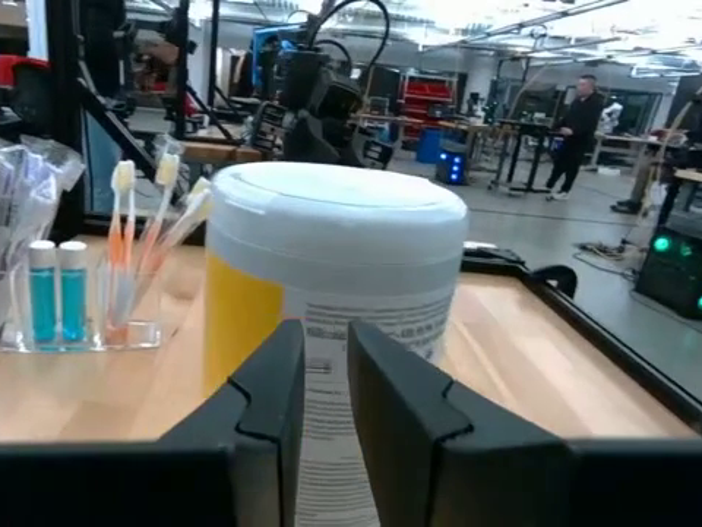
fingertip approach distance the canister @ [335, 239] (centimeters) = 5.0
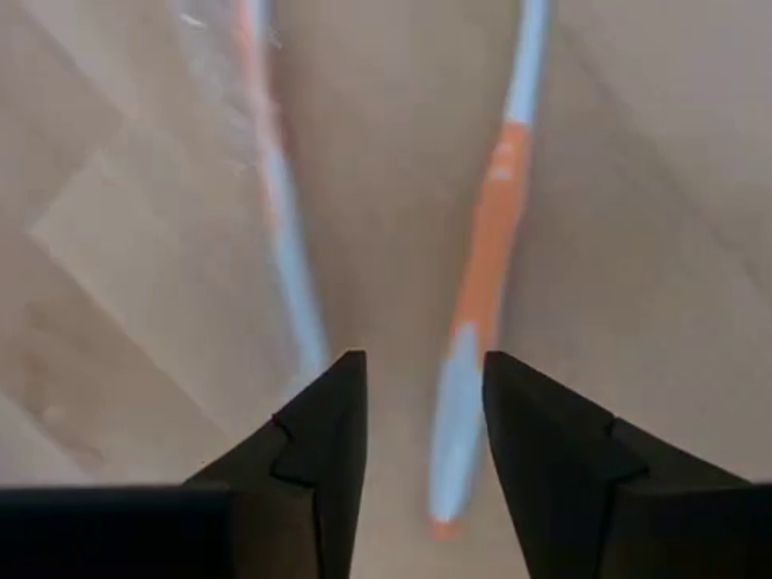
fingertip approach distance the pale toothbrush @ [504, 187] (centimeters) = 3.5
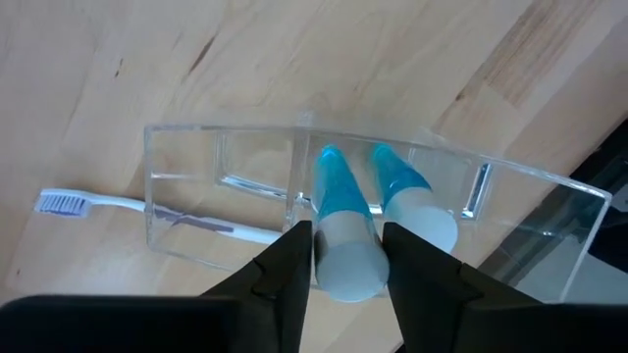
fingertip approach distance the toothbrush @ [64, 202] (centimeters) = 8.5
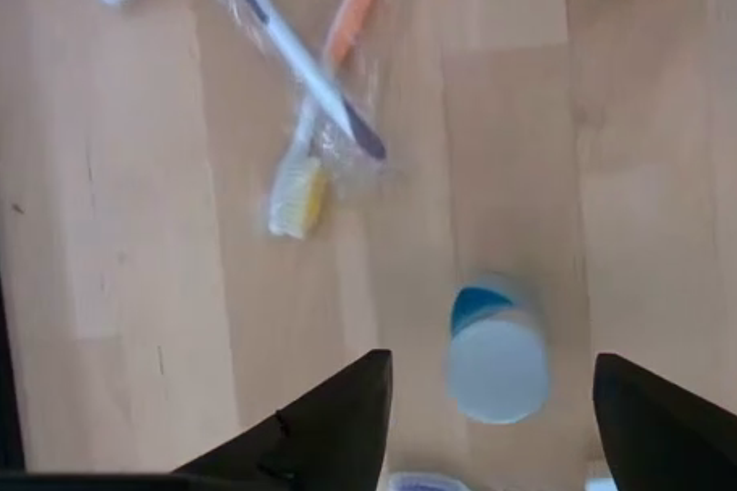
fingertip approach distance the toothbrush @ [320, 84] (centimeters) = 9.6
